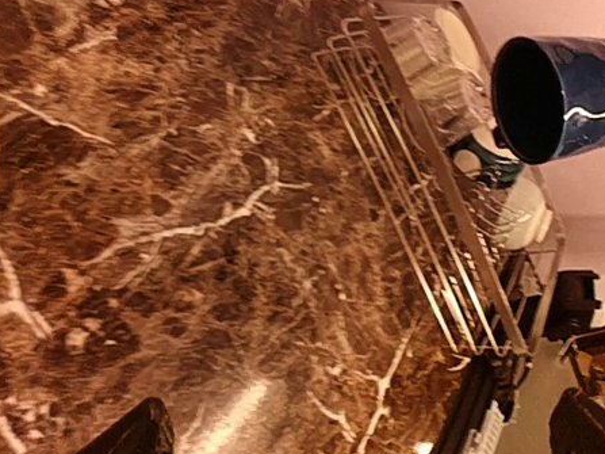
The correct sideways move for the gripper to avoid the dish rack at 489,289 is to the left.
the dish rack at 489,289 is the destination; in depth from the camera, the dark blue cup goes farther
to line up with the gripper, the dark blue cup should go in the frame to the left.
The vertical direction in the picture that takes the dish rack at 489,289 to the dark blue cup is up.
